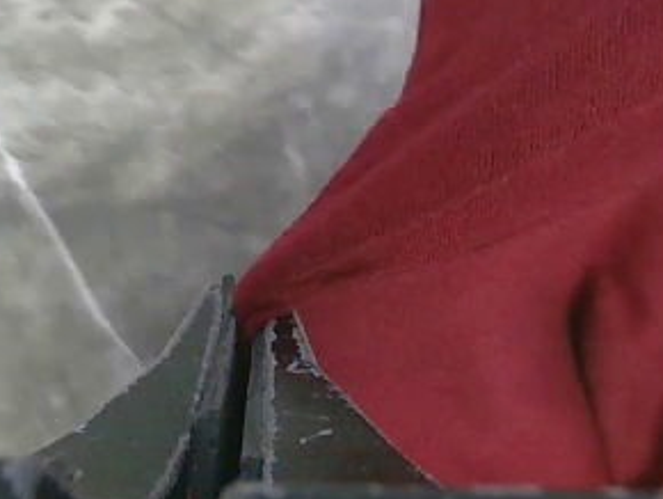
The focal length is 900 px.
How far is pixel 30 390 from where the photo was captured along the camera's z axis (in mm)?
198

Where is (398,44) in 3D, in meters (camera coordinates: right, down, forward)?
(0.019, -0.057, 0.248)

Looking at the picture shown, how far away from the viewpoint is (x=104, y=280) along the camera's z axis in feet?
0.676

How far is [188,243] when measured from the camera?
217 millimetres

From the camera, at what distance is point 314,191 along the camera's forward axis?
0.775ft

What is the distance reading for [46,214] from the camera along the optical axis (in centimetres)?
19.8

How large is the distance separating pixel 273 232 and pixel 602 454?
136 mm

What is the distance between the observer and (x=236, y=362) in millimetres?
111

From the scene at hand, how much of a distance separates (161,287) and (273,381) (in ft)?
0.385

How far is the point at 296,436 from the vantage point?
87 mm

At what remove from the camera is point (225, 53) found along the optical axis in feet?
0.718

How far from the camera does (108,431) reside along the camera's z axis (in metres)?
0.087

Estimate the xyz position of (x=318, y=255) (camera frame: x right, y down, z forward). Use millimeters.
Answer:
(-2, 1, 135)

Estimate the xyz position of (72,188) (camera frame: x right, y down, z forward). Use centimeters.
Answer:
(-5.9, -1.4, 20.0)

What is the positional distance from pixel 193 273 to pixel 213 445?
0.135 metres
